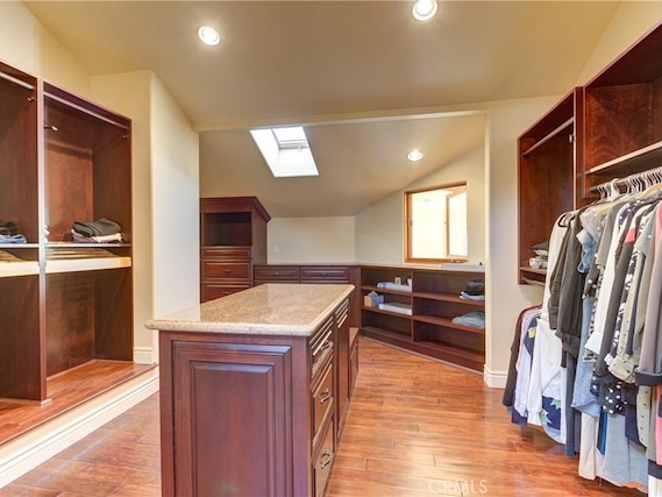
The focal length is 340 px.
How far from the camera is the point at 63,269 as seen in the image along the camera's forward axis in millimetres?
2172

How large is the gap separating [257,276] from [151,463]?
288 centimetres

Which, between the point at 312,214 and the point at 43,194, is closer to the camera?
the point at 43,194

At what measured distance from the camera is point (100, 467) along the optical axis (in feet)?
5.77

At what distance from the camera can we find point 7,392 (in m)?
2.09

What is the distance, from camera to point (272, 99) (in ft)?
9.43

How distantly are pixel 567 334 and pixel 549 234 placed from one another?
1.32 metres

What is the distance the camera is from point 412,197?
429cm

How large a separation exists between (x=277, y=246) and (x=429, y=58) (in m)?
3.41

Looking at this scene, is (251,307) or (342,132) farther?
(342,132)

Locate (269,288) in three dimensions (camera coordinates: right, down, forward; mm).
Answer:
(-410, 263, 2234)

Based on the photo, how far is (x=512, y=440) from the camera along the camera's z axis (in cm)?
202

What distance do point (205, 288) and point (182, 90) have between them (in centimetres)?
261

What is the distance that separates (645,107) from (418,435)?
86.1 inches

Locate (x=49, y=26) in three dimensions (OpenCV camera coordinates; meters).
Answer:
(-2.00, -1.58, 2.38)

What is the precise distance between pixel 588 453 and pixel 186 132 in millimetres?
3597

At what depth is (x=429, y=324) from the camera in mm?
3787

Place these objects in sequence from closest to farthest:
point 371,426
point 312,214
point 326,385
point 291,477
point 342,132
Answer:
point 291,477 → point 326,385 → point 371,426 → point 342,132 → point 312,214

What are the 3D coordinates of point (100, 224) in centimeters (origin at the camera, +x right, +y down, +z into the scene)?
(-177, -19, 259)

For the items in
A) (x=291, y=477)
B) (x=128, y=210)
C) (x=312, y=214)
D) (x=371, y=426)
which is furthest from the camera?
(x=312, y=214)

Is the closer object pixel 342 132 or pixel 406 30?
pixel 406 30

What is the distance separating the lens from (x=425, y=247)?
165 inches

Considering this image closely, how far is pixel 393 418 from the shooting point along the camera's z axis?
7.46ft
